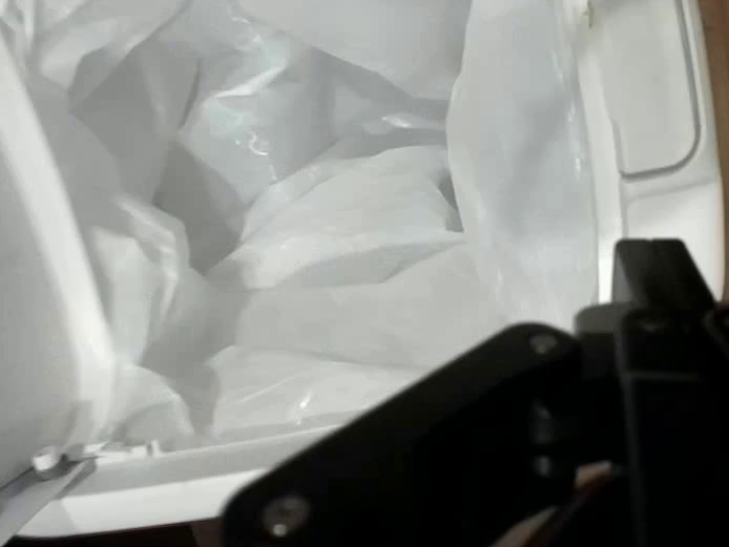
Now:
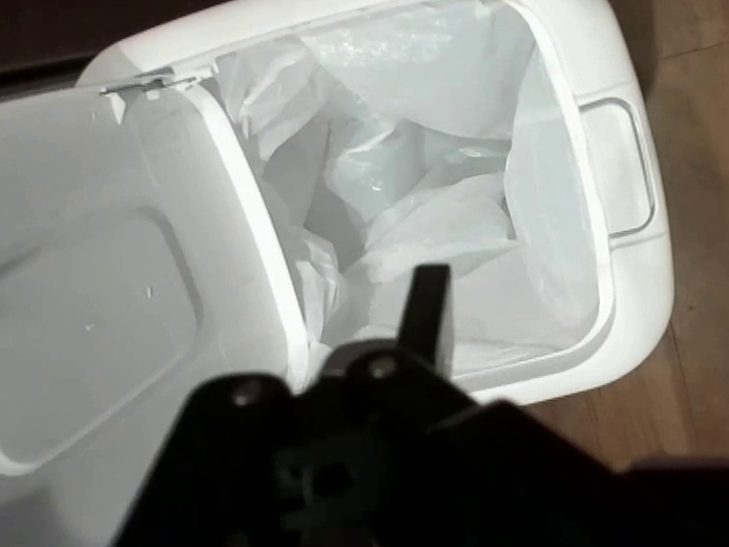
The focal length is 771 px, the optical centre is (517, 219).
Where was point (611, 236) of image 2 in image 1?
[627, 179]
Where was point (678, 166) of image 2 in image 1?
hidden
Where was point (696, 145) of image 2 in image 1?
hidden
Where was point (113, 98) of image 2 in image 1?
out of view
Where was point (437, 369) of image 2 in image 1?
on the gripper
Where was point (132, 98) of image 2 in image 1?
out of view
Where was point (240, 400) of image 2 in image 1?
on the gripper
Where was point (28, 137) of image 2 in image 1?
out of view
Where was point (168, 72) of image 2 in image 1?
out of view
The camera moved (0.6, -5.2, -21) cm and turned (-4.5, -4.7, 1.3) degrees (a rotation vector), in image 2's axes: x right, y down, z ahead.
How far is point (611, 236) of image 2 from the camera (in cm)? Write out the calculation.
Match in image 1: (627, 179)
Lens distortion: small
With the camera's turn undone = (627, 179) rotated by (4.5, 4.7, -1.3) degrees = (692, 114)
Parallax in y = 114 − 236 = -122 px
Pixels from centre = 114 − 219 = -105 px
Depth = (focal length × move down − pixels from centre × move ahead) / parallax = (771 × (-5.2) − (-105) × (-21)) / (-122) = (-4009.2 − 2205) / (-122) = -6214.2 / (-122) = 50.9 cm
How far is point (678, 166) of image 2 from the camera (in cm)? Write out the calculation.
Match in image 1: hidden, so can't triangulate
Depth by eye ≈ 109.8 cm
